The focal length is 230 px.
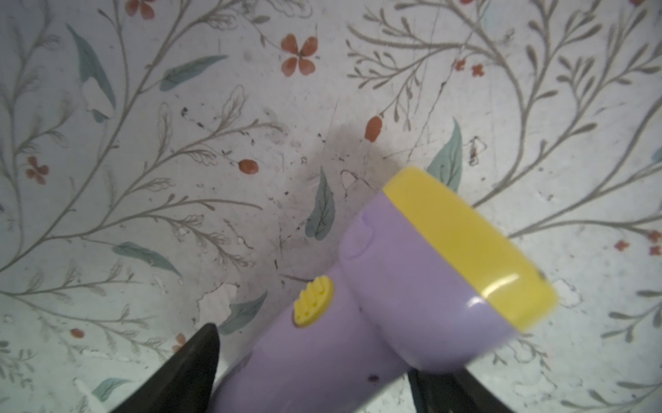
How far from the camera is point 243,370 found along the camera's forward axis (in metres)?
0.077

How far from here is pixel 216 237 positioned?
103 mm

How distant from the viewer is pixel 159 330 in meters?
0.116

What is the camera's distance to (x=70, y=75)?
0.098 meters

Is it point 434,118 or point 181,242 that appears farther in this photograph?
point 181,242

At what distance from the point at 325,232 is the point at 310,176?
0.073 feet

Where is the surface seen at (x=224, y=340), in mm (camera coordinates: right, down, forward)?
(-44, 61, 111)

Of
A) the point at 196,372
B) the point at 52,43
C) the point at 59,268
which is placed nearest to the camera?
the point at 196,372

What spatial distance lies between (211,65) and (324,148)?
53 millimetres

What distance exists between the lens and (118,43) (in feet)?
0.305

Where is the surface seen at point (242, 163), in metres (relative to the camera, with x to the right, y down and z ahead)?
(-0.030, -0.016, 0.096)

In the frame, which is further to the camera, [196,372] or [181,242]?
[181,242]

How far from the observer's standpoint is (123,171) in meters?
0.103

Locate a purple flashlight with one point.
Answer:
(393, 285)

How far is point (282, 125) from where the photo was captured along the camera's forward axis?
91 mm

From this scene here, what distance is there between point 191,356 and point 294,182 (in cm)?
6.5

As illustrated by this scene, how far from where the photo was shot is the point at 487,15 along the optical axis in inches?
2.98

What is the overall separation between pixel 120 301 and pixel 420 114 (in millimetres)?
159
